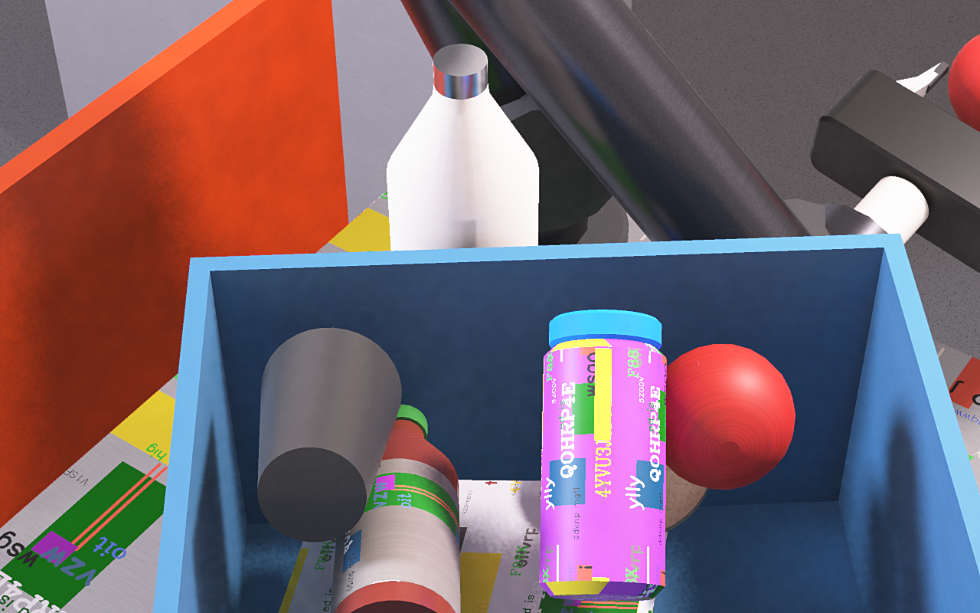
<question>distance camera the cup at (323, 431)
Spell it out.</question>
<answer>Ninety-three centimetres</answer>
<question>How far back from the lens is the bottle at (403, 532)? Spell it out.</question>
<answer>Ninety-seven centimetres</answer>
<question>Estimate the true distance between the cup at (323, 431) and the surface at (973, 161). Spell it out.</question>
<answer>Fifty-seven centimetres</answer>
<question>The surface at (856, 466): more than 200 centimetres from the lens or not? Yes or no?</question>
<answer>No</answer>
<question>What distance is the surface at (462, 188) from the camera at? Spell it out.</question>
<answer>One hundred six centimetres</answer>
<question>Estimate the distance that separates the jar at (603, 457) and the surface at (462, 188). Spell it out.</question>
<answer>Nineteen centimetres</answer>
